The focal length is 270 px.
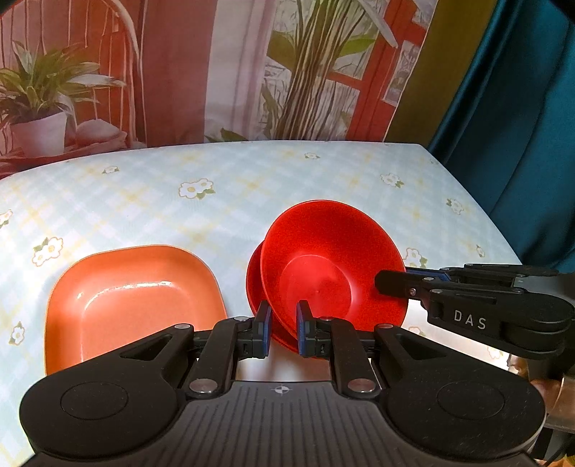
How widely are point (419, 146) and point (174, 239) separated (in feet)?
1.884

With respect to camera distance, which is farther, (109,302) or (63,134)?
(63,134)

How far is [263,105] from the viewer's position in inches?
17.04

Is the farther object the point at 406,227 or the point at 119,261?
the point at 406,227

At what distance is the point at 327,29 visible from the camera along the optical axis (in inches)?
12.99

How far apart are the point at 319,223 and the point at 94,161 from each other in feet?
1.147

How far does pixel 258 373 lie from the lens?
0.643 ft

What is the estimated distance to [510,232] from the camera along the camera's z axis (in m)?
0.386

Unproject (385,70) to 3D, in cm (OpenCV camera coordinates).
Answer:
(19.9, -33.1, 41.2)

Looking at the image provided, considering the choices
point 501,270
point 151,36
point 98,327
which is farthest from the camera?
point 151,36

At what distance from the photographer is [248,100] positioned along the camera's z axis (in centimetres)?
41.8

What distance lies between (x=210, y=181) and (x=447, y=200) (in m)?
0.401

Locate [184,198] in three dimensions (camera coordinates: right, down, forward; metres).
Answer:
(-0.116, -0.053, 0.303)

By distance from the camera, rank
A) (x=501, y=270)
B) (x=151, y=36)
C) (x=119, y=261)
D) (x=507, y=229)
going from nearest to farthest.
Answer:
1. (x=501, y=270)
2. (x=119, y=261)
3. (x=151, y=36)
4. (x=507, y=229)

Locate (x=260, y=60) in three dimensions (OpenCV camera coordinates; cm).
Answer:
(-3.6, -29.7, 36.3)

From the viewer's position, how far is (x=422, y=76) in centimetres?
44.5

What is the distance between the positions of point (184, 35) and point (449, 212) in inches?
20.20

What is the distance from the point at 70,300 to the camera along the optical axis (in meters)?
0.167

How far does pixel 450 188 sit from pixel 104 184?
1.953 ft

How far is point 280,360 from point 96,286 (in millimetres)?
169

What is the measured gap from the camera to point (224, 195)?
1.040ft

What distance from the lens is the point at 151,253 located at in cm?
20.5

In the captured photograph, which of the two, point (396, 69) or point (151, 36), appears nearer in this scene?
point (151, 36)
